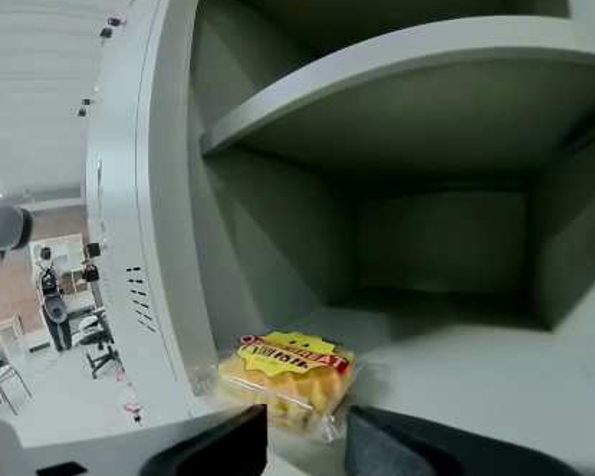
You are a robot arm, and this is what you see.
the point at 282,196 observed depth ... 0.27 metres
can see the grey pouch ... no
packet pixel ... 286,370
